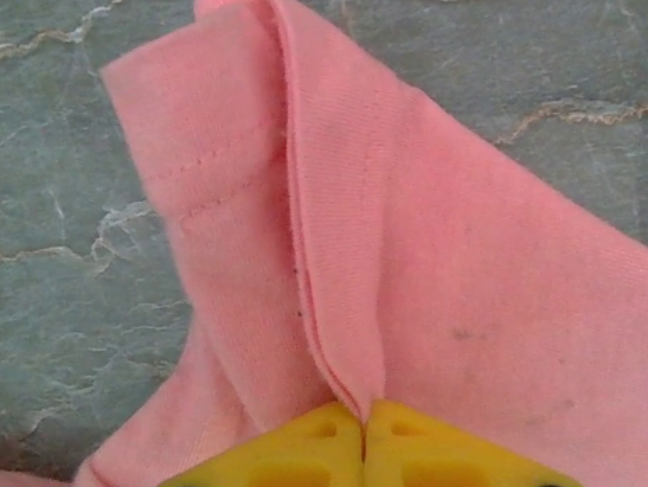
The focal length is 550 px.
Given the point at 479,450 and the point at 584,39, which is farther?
the point at 584,39

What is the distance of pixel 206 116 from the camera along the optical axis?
0.094 meters

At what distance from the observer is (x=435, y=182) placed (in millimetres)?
93

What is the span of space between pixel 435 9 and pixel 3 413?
0.114 m

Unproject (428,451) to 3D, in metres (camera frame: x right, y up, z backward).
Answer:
(0.014, -0.028, -0.072)

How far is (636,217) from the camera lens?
3.80 inches

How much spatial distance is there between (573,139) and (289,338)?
0.063 metres

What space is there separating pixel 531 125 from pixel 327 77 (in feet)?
0.128

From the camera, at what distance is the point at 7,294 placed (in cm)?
11.0

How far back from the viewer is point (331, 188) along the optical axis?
0.089 m

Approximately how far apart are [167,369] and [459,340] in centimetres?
5.6

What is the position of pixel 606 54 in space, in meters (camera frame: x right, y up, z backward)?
(0.052, 0.035, -0.094)

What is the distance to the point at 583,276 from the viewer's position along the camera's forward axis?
92 millimetres

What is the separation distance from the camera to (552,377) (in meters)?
0.094

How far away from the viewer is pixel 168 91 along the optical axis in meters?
0.095

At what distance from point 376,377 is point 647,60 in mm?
75

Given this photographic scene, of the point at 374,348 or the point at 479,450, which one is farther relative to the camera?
the point at 374,348

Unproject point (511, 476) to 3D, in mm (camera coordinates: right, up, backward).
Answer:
(23, -28, -65)

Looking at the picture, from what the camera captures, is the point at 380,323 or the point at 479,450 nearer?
the point at 479,450

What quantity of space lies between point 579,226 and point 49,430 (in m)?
0.108

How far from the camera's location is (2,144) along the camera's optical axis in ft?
0.353
